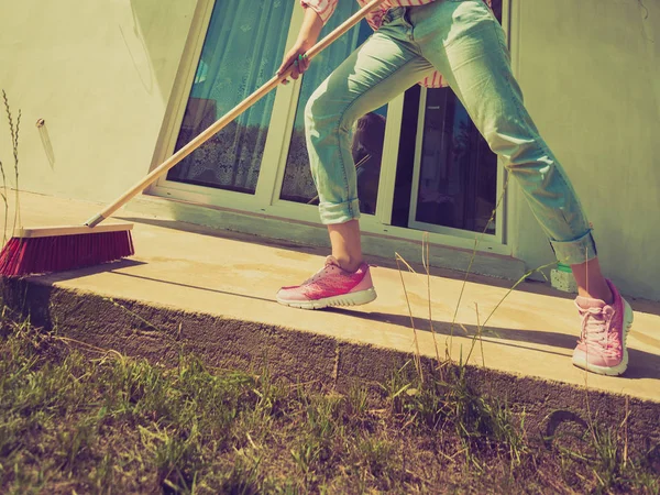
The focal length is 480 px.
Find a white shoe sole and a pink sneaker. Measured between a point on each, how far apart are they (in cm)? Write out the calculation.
White shoe sole: at (333, 300), depth ≈ 134.5 cm
Pink sneaker: at (330, 288), depth ≈ 134.9 cm
Difference across the image ≈ 3.5 cm
Depth difference = 134.9 − 134.5 = 0.4 cm
Distance = √(difference across the image² + depth difference²) = √(3.5² + 0.4²) = 3.5 cm
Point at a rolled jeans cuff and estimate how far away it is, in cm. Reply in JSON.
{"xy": [575, 250], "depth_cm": 121.0}
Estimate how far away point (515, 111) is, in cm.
120.9
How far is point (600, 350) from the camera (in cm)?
115.9
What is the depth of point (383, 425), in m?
1.04
